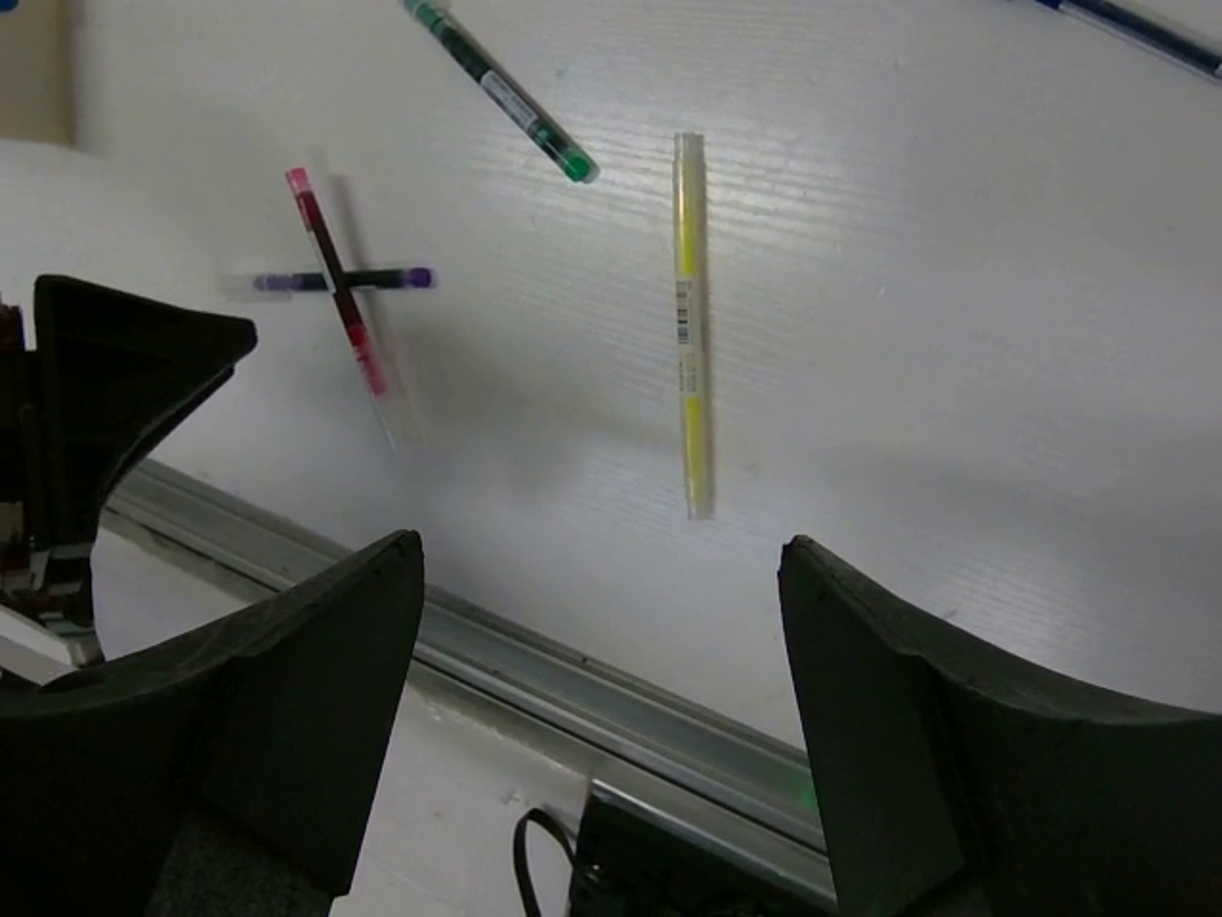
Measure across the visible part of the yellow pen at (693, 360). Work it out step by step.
Real size ≈ 15.3 cm
Edges: (686, 134), (698, 518)
Apparent size = √((698 − 686)² + (518 − 134)²) = 384 px
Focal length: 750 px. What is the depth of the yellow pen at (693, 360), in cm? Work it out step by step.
Distance = focal length × real size / apparent size = 750 × 15.3 / 384 = 29.9 cm
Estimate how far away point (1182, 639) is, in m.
0.251
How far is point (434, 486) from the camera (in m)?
0.383
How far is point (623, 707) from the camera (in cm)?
36.5
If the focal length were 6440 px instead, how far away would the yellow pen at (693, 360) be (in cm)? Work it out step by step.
Distance = focal length × real size / apparent size = 6440 × 15.3 / 384 = 256.6 cm
